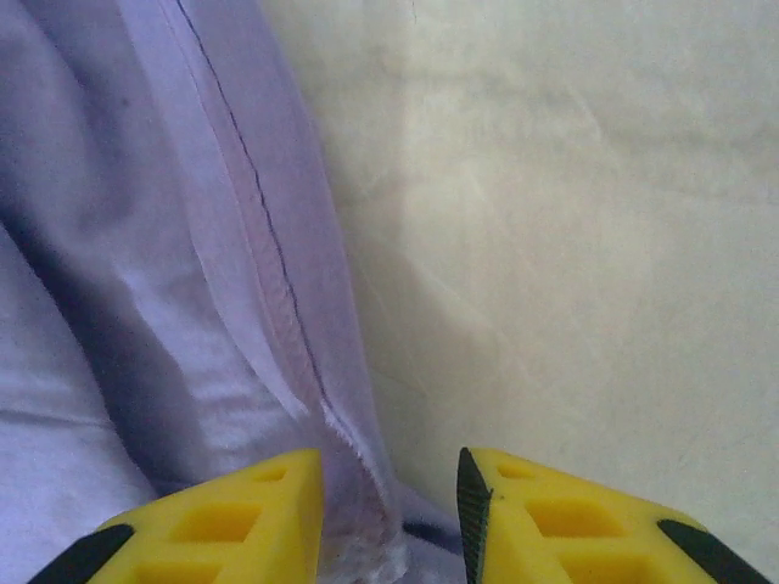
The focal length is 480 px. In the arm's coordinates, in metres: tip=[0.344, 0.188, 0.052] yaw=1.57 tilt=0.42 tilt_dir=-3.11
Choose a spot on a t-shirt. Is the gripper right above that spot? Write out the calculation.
T-shirt: at (292, 353)
Going straight down, the gripper lands at: (392, 443)
Gap right in the picture ≈ -0.021 m
Gap up in the picture ≈ 0.022 m
Picture right, in the arm's axes = (cos(yaw), sin(yaw)) = (cos(1.57), sin(1.57)) = (0.001, 1.000)
Picture up, in the arm's axes = (-sin(yaw), cos(yaw)) = (-1.000, 0.001)
Move = gap right × picture right + gap up × picture up = -0.021 × (0.001, 1.000) + 0.022 × (-1.000, 0.001) = (-0.022, -0.021) m
Target = tip + move = (0.344, 0.188) + (-0.022, -0.021) = (0.322, 0.167) m
Distance to move = √((-0.022)² + (-0.021)²) = 0.030 m
Lined up (within 0.02 m)? 0.030 ≥ 0.02, so no
